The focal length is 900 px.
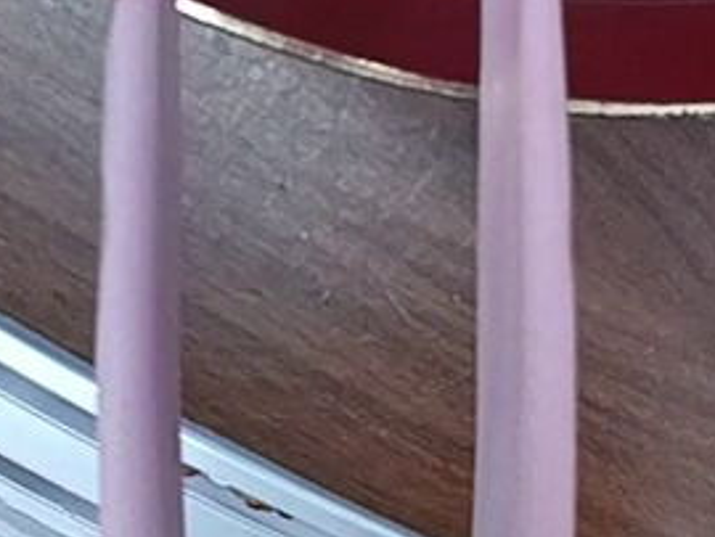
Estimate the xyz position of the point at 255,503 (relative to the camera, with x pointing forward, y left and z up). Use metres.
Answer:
(0.221, 0.025, -0.059)

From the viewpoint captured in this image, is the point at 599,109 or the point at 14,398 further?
the point at 14,398

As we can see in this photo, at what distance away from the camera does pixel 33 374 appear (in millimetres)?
197

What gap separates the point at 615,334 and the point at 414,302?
0.04 meters

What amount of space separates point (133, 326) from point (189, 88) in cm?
9.6

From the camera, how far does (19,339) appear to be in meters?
0.19

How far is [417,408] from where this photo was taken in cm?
20.1

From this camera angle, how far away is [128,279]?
7.0 cm

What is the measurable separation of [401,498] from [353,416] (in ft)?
0.10

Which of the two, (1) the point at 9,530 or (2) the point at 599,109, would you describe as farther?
(1) the point at 9,530

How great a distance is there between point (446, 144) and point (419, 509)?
10.2 cm

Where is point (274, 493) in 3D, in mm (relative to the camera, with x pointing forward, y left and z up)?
(218, 20, -56)

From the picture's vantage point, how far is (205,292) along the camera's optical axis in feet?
0.60

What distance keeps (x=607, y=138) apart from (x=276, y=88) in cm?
6.2

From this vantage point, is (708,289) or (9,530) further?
(9,530)

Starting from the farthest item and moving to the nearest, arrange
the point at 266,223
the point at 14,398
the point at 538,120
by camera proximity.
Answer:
the point at 14,398 → the point at 266,223 → the point at 538,120

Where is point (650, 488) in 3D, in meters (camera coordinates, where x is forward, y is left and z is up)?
(0.218, -0.075, -0.057)

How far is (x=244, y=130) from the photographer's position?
16.2 centimetres

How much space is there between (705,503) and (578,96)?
0.14 m

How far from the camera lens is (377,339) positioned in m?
0.19

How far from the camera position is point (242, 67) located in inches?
6.09

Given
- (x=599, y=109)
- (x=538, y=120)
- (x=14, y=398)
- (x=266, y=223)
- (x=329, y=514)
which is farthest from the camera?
(x=329, y=514)

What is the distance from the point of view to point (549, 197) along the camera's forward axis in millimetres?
67
